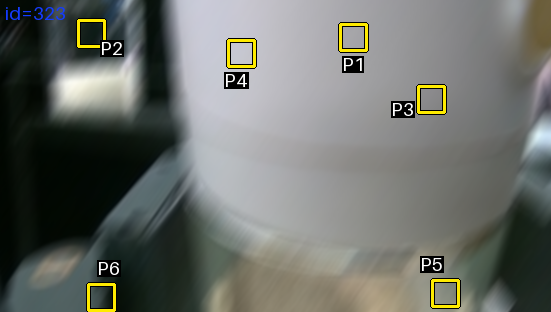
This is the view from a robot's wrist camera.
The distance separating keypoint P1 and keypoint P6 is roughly 5.3 cm.
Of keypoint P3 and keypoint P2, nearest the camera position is keypoint P3.
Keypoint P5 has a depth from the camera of 6.9 cm.
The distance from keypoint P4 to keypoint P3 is 2.5 cm.
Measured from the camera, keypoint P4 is 5.7 cm away.
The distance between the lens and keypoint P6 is 6.7 cm.
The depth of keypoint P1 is 5.1 cm.
